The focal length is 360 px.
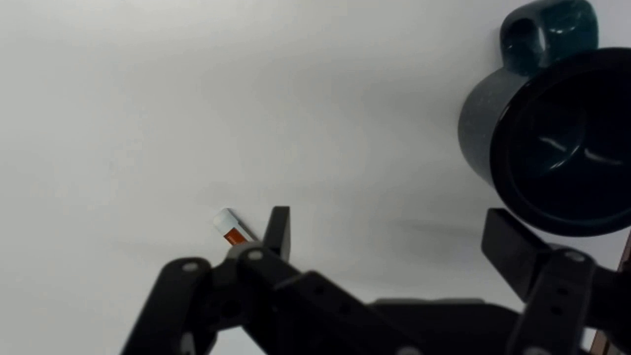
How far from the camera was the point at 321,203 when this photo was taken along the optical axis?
1.032ft

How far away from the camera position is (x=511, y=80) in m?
0.22

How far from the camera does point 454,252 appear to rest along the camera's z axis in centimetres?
31.5

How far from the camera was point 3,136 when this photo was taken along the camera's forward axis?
1.073 ft

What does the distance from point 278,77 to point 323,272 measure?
0.18m

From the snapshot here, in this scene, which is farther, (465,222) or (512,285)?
(465,222)

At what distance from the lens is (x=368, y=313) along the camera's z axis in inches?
3.25

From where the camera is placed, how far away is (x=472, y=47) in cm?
26.6

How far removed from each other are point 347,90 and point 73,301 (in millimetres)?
351

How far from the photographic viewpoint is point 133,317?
373 millimetres

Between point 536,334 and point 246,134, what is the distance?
262 millimetres

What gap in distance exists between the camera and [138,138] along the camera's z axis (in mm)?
315

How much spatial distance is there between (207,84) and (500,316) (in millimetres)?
269

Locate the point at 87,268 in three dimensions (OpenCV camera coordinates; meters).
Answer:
(-0.229, 0.089, 0.361)

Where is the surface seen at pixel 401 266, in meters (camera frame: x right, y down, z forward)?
(0.074, 0.079, 0.324)

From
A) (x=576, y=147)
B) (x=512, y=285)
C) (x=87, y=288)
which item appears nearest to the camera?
(x=512, y=285)

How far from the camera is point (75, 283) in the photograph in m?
0.37

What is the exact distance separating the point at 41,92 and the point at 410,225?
0.34 meters

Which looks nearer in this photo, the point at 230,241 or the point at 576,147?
the point at 576,147

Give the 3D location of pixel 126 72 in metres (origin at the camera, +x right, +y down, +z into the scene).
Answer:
(-0.158, -0.088, 0.299)

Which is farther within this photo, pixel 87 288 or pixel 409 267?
pixel 87 288

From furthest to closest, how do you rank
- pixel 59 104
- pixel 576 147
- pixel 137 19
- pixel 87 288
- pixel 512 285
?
pixel 87 288
pixel 59 104
pixel 137 19
pixel 576 147
pixel 512 285

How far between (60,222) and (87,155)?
0.254 feet
